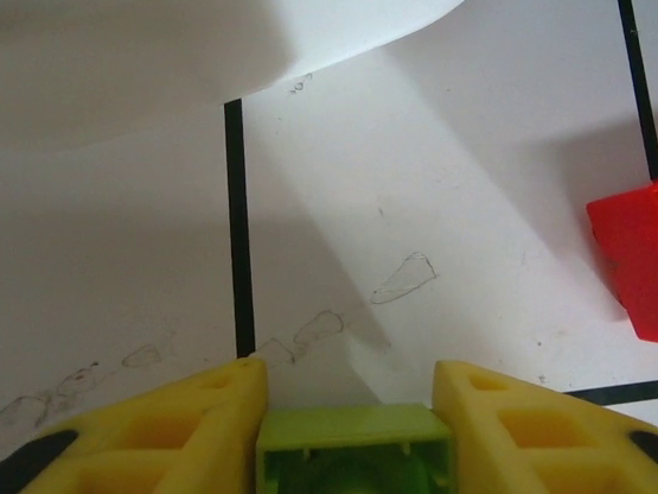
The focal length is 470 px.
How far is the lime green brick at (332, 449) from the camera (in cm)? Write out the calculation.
True span ~ 3.1 cm
Edge pixels: (256, 449), (451, 449)
Span in pixels = 451 - 256 = 195 px
Distance from the camera = focal length * true span / span in pixels = 470 * 3.1 / 195 = 7.5 cm
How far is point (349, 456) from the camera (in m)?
0.075
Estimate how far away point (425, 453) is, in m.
0.075
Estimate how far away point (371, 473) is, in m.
0.074
